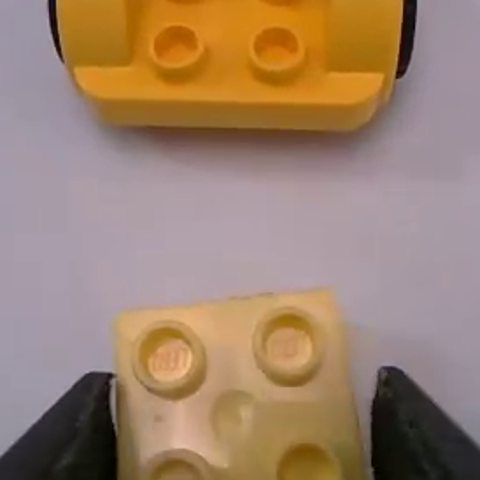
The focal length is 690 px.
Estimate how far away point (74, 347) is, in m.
0.114
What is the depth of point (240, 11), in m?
0.115
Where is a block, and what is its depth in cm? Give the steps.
Pixel: (240, 451)
Opposite edges: (118, 433), (358, 429)
Span in pixels = √((358 - 118)² + (433 - 429)²) = 240 px
True span ≈ 3.1 cm
Distance from the camera = focal length × true span / span in pixels = 690 × 3.1 / 240 = 8.9 cm
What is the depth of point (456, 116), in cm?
12.9
